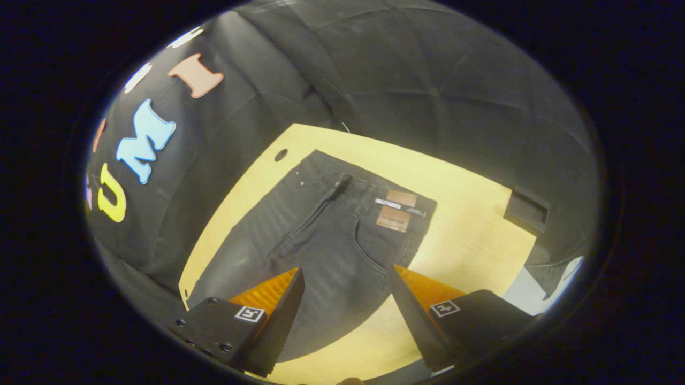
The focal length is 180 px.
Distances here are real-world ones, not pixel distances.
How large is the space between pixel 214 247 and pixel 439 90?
2.844 feet

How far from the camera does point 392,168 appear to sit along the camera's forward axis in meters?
0.284

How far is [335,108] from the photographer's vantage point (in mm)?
698

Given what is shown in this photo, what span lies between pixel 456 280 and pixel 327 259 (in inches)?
6.86

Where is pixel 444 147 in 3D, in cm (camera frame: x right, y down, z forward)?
(34.7, -19.3, 48.9)

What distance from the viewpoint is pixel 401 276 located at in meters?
0.114

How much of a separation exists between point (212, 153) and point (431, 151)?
87.8cm

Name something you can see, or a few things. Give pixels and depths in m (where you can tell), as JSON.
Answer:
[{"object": "waist", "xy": [374, 192], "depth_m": 0.259}, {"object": "small black block", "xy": [527, 211]}]

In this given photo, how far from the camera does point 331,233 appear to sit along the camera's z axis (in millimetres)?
244

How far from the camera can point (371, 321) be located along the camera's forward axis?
0.157 meters

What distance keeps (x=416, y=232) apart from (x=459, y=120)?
411 millimetres

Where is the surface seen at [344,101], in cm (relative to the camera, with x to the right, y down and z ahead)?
(0.2, -44.8, 60.2)

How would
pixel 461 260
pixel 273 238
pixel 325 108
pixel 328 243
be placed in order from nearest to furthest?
pixel 461 260 → pixel 328 243 → pixel 273 238 → pixel 325 108

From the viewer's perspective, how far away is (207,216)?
63.8cm

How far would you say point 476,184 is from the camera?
0.663 ft

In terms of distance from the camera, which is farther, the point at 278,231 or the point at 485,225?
the point at 278,231

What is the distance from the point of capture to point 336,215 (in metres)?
0.257

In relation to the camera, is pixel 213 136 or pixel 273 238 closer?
pixel 273 238
